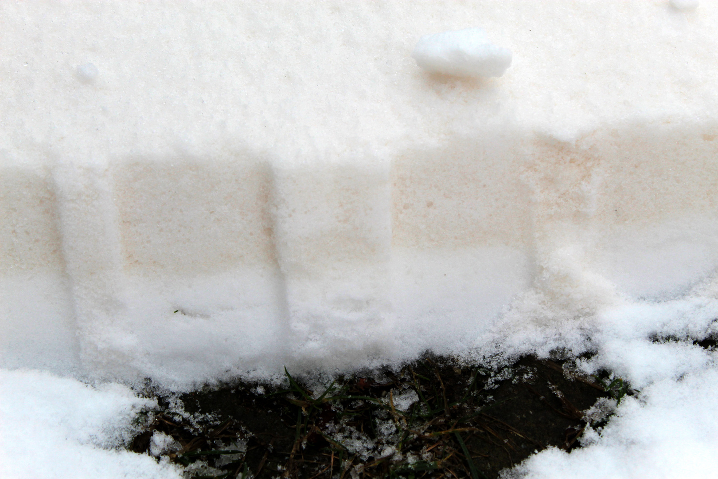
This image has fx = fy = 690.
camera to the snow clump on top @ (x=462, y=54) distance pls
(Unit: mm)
343 mm
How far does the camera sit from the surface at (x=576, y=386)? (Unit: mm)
349 mm
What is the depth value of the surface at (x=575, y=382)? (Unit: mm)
351 mm
